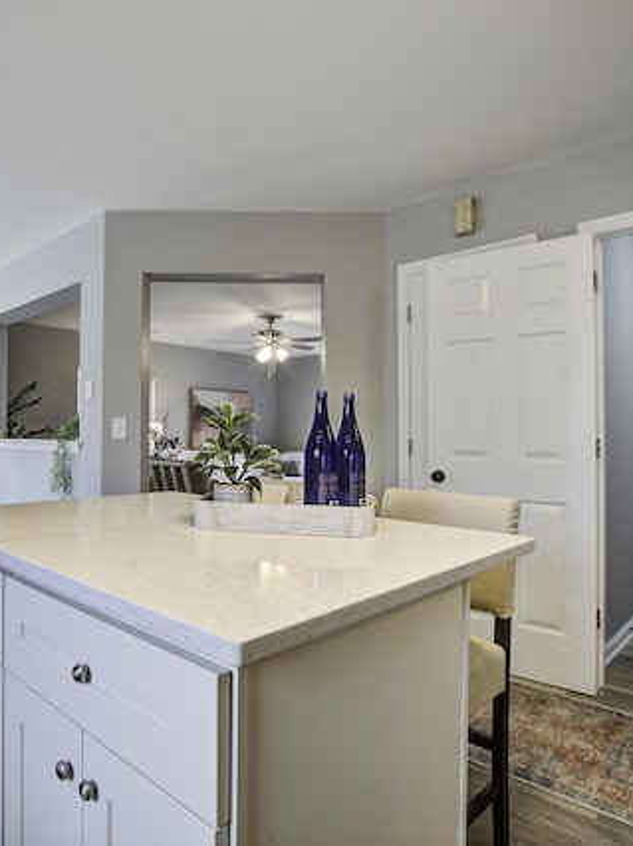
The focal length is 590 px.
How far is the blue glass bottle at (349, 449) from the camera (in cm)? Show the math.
Edge pixels: (348, 392), (351, 506)
True size ~ 27.8 cm
Size in the image = sqrt((351 - 348)**2 + (506 - 392)**2) = 114 px
Depth = focal length * true size / size in the image = 590 * 27.8 / 114 = 143.9 cm
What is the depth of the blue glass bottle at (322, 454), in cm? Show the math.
Edge pixels: (319, 389), (321, 505)
True size ~ 28.8 cm
Size in the image = sqrt((321 - 319)**2 + (505 - 389)**2) = 116 px
Depth = focal length * true size / size in the image = 590 * 28.8 / 116 = 146.5 cm
